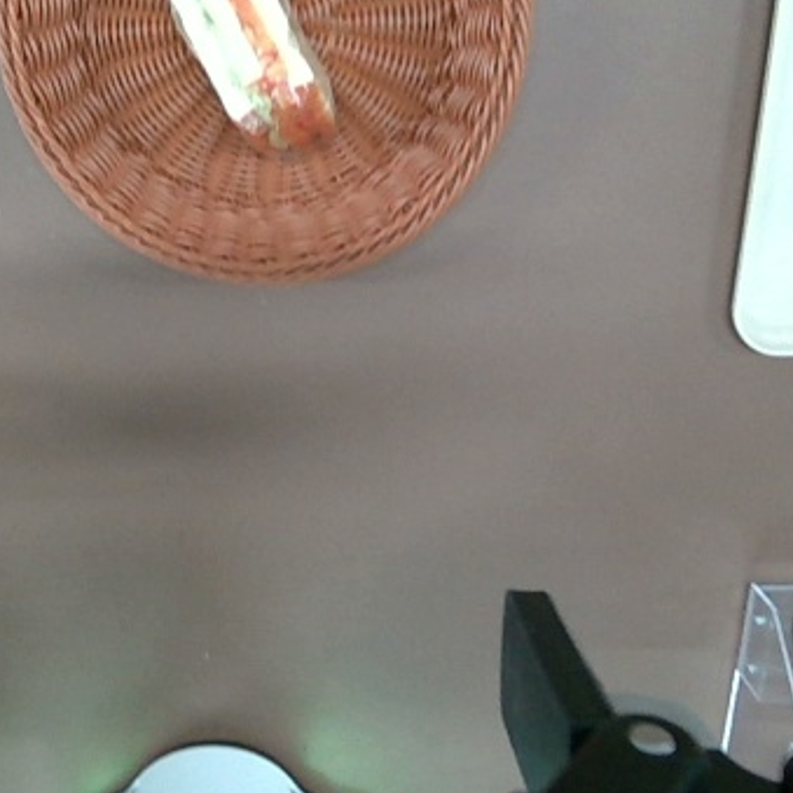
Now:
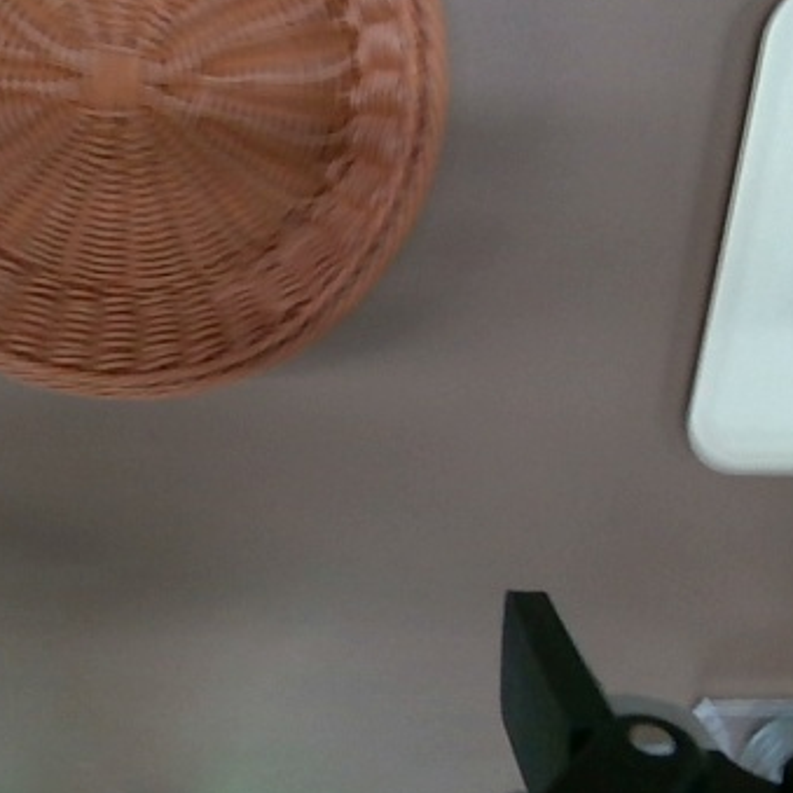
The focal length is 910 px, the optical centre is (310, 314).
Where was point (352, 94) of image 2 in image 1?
[450, 33]
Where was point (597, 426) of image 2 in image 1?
[655, 321]
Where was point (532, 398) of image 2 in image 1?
[598, 297]
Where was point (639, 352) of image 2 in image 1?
[688, 253]
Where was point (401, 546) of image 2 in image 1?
[488, 435]
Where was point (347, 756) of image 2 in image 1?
[439, 643]
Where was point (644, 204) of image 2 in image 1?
[688, 124]
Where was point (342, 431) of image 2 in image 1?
[438, 329]
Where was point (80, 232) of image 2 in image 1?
[226, 153]
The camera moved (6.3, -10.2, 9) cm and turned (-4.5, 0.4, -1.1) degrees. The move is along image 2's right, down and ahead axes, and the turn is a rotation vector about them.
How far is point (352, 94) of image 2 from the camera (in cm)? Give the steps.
Match in image 1: (450, 33)
Lens distortion: small
Corrected for the turn = (450, 33) rotated by (4.5, -0.4, 1.1) degrees = (454, -44)
Shift in y = -44 - 94 = -138 px
Pixels from centre = -44 - 314 = -358 px
Depth = (focal length · move down - pixels from centre · move ahead) / shift = (910 · (-10.2) - (-358) · 9) / (-138) = (-9282 - (-3222)) / (-138) = -6060 / (-138) = 43.9 cm
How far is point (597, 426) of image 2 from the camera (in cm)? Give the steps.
Match in image 1: (655, 321)
Lens distortion: small
Corrected for the turn = (655, 321) rotated by (4.5, -0.4, 1.1) degrees = (649, 256)
Shift in y = 256 - 426 = -170 px
Pixels from centre = 256 - 314 = -58 px
Depth = (focal length · move down - pixels from centre · move ahead) / shift = (910 · (-10.2) - (-58) · 9) / (-170) = (-9282 - (-522)) / (-170) = -8760 / (-170) = 51.5 cm
